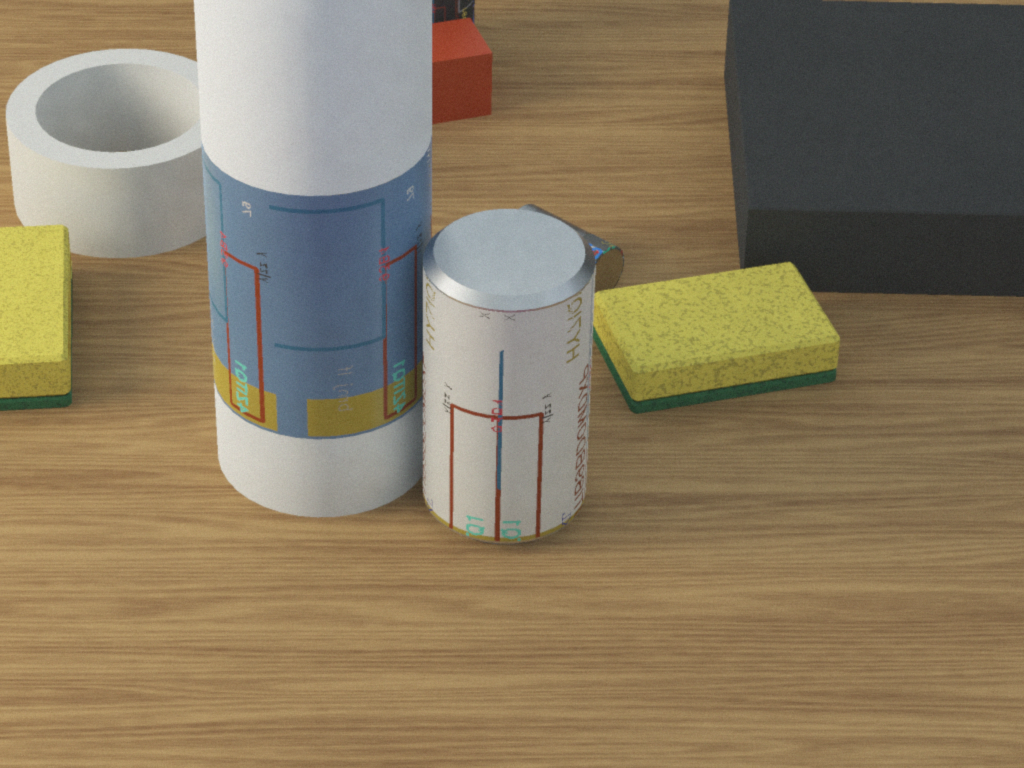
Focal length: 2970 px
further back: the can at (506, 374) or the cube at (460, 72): The cube
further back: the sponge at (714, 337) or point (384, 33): The sponge at (714, 337)
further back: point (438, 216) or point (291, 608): Point (438, 216)
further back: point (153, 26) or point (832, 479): Point (153, 26)
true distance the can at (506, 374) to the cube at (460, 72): 32.7cm
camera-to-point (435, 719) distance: 110.3cm
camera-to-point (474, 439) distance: 114.9cm
